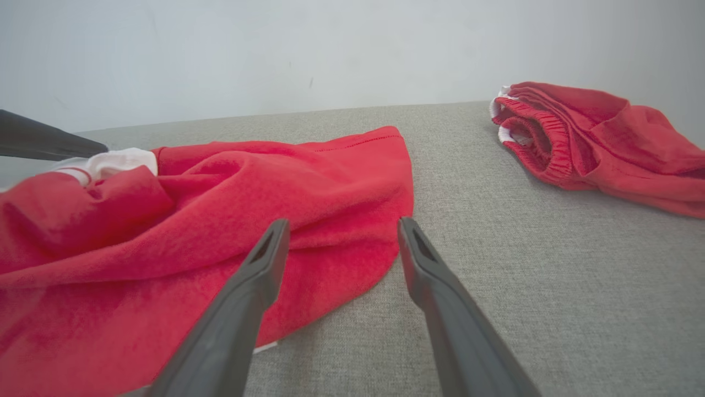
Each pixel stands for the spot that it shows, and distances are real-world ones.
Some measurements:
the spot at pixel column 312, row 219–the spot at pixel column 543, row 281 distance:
5.2 in
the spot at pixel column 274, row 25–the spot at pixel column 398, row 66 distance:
8.8 in
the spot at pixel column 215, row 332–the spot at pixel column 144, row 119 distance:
28.0 in
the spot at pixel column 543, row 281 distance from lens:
5.6 in
